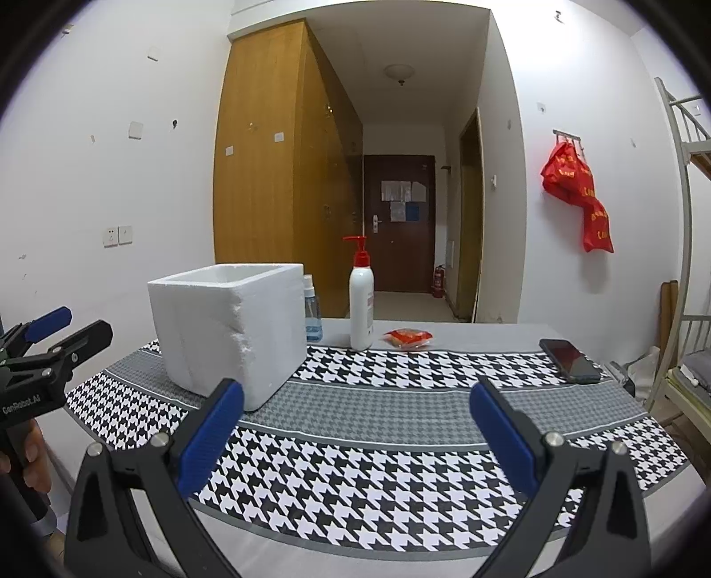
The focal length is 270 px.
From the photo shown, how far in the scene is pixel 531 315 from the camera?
1262 mm

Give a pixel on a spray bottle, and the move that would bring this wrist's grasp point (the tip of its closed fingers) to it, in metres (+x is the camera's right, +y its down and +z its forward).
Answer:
(312, 311), offset (-0.084, -0.019, 0.391)

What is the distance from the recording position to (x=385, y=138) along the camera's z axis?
3.492 meters

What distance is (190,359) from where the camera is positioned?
0.305 metres

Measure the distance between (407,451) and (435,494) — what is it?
0.063 meters

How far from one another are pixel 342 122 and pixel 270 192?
1555 mm

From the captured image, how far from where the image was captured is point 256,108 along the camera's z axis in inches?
51.53

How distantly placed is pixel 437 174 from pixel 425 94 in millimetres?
1300

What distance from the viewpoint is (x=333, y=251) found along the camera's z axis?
239.2 centimetres

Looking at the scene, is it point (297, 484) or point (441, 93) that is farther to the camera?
point (441, 93)

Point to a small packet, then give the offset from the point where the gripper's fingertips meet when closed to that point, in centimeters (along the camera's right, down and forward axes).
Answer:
[408, 338], offset (9.3, 2.8, 35.3)

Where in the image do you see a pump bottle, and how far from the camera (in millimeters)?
(361,307), 462 millimeters

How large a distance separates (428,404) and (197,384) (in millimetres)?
311

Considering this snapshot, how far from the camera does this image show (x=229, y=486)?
0.191 meters

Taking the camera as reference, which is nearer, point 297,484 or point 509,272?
point 297,484

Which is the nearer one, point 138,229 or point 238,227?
point 138,229

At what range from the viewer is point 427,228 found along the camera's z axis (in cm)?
374.4

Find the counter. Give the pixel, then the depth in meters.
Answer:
(467, 331), 0.555 meters

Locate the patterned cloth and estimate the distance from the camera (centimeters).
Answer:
(389, 455), 24.3 centimeters

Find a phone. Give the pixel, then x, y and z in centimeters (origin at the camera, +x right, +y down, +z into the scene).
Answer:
(570,360), at (38.2, 10.3, 36.6)

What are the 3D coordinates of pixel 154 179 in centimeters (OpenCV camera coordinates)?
(-103.4, -63.1, 100.9)

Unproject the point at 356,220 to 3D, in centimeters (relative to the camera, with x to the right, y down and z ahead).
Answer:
(0.9, -106.5, 341.8)

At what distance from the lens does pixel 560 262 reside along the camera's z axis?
1.152m
